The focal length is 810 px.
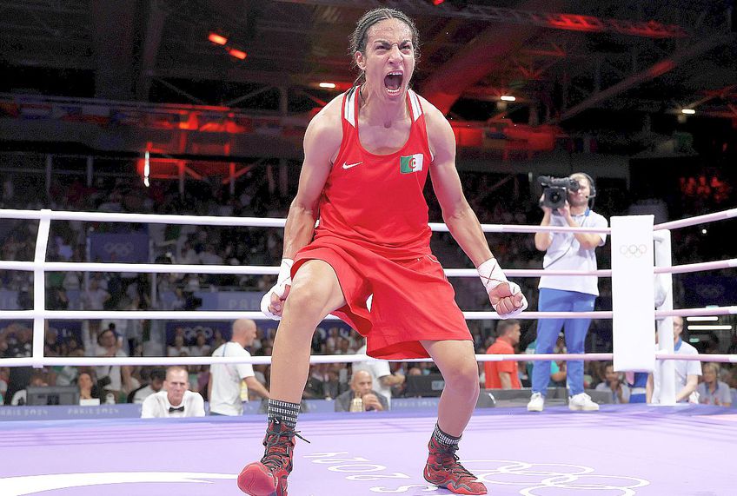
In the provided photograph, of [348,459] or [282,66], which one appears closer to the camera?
[348,459]

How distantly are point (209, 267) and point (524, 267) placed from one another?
9.71 meters

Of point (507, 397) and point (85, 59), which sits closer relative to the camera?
point (507, 397)

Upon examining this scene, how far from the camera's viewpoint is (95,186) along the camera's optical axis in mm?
11891

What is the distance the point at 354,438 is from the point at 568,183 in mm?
1769

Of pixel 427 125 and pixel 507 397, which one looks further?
pixel 507 397

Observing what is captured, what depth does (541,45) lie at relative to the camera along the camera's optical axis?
10195 mm

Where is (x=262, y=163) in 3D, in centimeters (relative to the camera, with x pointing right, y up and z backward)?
(-170, 136, -1311)

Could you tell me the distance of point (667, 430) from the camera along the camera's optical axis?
9.49ft

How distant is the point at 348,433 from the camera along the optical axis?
110 inches

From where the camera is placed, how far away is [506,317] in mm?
2006

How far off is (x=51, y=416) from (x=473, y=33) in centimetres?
645

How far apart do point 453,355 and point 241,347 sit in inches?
125

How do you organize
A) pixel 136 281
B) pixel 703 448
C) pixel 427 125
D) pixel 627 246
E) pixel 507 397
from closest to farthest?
pixel 427 125 → pixel 703 448 → pixel 627 246 → pixel 507 397 → pixel 136 281

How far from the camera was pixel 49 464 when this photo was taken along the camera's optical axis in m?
2.14

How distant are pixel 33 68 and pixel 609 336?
9.25 m

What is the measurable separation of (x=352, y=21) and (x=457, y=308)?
8.18m

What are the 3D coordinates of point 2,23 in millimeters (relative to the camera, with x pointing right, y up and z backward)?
(-4437, 2716, -9836)

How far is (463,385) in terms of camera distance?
6.00ft

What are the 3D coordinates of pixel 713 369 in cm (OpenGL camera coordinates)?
(286, -101, -672)

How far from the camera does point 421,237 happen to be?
6.51 feet

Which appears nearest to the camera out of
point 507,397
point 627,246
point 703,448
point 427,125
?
point 427,125

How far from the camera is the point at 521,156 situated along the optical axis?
12523 millimetres
